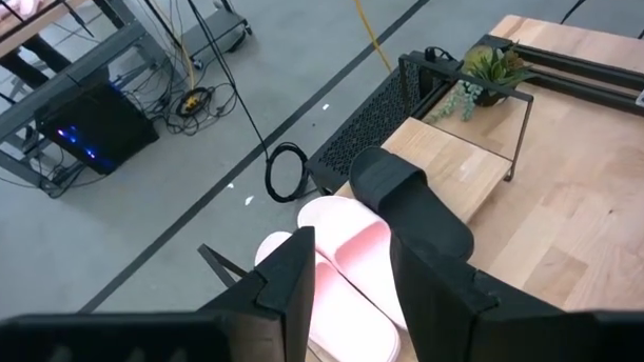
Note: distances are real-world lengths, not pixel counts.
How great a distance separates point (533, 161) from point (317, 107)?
1.596 meters

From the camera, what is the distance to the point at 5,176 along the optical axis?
266.2 centimetres

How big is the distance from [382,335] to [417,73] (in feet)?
1.875

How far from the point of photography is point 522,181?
54.6 centimetres

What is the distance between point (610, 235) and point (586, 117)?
220 millimetres

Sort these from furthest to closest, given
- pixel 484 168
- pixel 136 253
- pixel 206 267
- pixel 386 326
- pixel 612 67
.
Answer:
1. pixel 136 253
2. pixel 206 267
3. pixel 612 67
4. pixel 484 168
5. pixel 386 326

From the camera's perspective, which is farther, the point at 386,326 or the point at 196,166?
the point at 196,166

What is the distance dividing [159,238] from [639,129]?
1.953 m

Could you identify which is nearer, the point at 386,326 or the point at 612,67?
the point at 386,326

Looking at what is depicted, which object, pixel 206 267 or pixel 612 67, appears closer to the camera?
pixel 612 67

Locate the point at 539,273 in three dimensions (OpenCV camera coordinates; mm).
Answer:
(302, 128, 467)

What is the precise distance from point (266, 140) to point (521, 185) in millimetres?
1647

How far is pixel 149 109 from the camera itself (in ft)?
8.058

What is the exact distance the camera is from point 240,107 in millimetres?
2281

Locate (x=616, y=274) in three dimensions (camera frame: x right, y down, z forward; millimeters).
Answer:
(390, 124, 442)

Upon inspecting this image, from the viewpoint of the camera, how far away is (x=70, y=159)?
2.405 metres

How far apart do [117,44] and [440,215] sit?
2.395m

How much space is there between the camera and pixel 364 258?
0.469m

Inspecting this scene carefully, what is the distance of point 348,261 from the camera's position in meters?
0.466

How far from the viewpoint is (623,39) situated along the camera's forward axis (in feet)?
2.099

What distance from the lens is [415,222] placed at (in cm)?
48.0

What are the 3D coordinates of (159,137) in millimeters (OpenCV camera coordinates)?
(-1123, -302, 2366)

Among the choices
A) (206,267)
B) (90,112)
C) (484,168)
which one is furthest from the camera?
(90,112)
